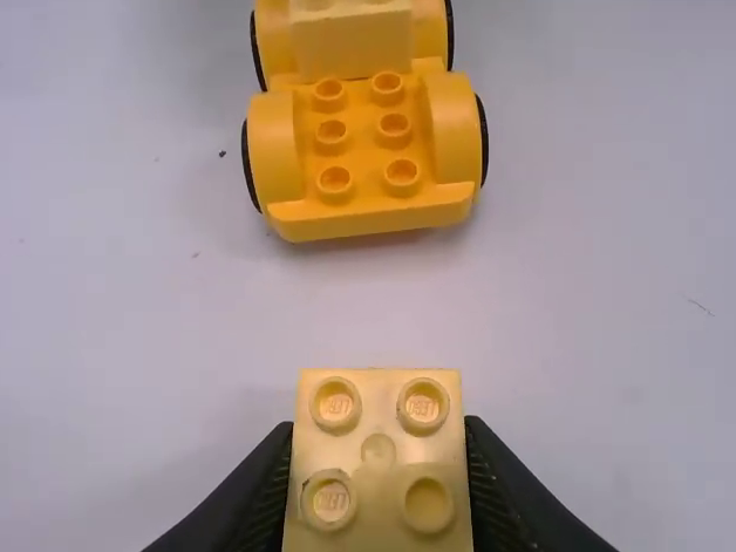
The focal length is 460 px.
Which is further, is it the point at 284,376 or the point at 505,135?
the point at 505,135

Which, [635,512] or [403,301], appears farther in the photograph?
[403,301]

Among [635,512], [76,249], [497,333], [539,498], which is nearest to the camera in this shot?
[539,498]

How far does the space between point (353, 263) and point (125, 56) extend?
129 mm

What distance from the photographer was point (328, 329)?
0.378 ft

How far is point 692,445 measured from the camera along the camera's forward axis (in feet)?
0.32

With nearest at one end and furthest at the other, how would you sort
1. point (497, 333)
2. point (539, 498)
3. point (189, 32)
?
point (539, 498), point (497, 333), point (189, 32)

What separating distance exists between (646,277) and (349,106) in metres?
0.09

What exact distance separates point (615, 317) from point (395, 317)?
0.06 meters

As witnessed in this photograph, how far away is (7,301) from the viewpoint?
4.94 inches

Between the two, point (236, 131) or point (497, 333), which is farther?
point (236, 131)

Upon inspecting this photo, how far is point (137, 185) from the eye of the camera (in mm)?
143

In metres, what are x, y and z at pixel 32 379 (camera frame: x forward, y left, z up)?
(0.114, 0.083, -0.026)

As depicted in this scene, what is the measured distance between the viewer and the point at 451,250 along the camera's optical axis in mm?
124

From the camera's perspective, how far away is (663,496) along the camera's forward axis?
0.09m

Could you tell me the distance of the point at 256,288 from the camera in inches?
4.81

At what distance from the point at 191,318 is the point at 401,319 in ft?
0.18

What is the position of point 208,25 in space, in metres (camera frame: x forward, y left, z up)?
(0.181, 0.063, 0.099)

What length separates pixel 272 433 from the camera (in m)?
0.08

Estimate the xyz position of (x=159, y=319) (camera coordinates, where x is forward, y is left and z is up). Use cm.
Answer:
(12.0, 5.4, -1.1)

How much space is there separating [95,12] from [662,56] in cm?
22.0

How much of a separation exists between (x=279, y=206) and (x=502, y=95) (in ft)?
0.29

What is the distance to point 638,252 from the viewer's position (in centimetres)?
11.9
